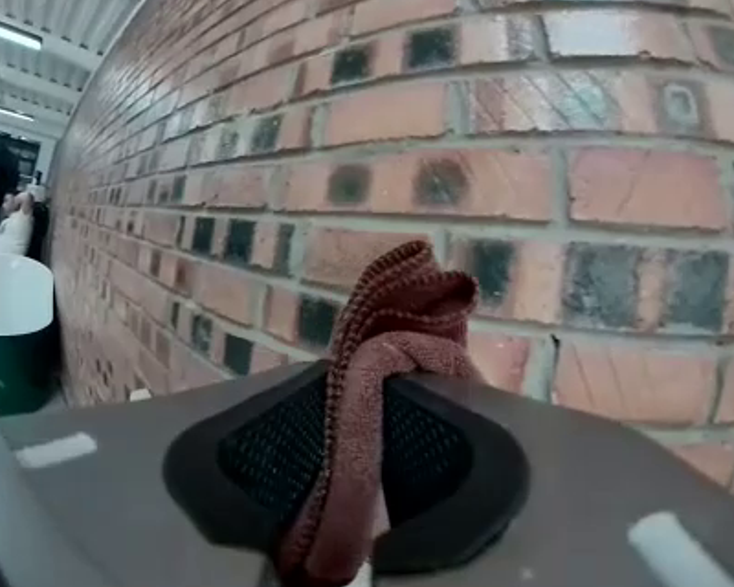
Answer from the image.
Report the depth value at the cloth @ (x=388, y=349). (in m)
0.105 m.
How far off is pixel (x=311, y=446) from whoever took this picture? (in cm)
10.0 cm.
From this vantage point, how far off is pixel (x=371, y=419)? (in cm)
10.2 cm.
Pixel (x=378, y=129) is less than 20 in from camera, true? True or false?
True.
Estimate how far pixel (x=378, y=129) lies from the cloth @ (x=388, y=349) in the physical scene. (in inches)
7.0 in.
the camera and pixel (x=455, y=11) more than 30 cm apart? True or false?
False.
